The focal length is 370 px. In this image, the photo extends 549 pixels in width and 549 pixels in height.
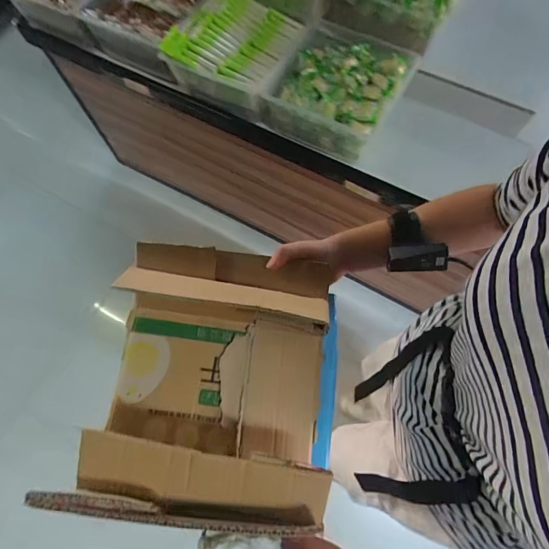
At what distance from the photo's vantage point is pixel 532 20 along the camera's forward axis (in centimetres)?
115.3

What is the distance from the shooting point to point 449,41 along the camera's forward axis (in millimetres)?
1043

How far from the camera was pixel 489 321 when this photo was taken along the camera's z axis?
26.2 cm

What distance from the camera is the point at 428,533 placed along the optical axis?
53.6 centimetres

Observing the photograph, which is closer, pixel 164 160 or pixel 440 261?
pixel 440 261

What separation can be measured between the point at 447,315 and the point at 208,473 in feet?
1.17

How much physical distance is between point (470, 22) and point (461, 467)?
114.2 cm

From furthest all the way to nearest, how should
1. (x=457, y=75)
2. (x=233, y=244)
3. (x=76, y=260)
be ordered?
(x=76, y=260), (x=233, y=244), (x=457, y=75)

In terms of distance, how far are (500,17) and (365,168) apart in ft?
2.21

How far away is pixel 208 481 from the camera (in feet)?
1.07

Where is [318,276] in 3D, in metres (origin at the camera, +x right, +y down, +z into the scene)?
(0.056, 0.003, 0.470)

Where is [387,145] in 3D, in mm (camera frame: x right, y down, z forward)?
(269, -307, 870)

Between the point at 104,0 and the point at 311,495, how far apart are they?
1.30m

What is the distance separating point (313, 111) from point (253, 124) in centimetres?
18.8

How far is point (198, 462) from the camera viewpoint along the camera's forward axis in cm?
32.7

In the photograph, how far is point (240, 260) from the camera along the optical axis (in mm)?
461

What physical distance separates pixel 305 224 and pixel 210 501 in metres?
1.10

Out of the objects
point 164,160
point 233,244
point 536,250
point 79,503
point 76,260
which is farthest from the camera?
point 76,260

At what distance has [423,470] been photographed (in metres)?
0.47

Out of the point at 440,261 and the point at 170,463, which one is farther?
the point at 440,261

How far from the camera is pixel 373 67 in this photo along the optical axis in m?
0.87

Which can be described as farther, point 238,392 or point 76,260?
point 76,260

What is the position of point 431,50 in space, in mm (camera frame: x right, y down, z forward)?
(446, -638, 1040)
